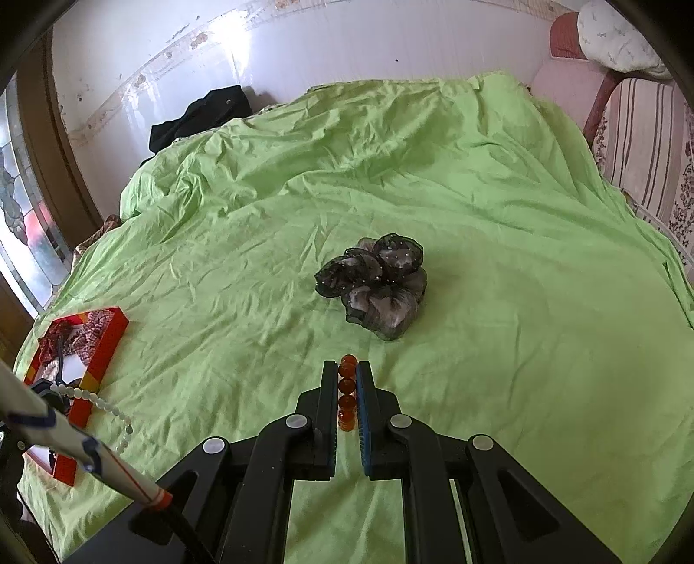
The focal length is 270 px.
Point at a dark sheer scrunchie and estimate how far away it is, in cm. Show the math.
Location: (379, 279)
Edge pixels: (346, 317), (417, 243)
Size in the image = sqrt((417 - 346)**2 + (317 - 243)**2) = 103 px
Actual size ~ 8.6 cm
Depth = focal length * actual size / size in the image = 270 * 8.6 / 103 = 22.5 cm
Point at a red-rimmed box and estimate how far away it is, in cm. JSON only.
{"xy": [114, 329], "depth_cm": 26.6}
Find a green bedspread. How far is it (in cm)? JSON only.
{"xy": [550, 336], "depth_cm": 16.8}
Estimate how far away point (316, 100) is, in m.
0.378
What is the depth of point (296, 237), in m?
0.343
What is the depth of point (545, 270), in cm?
21.5
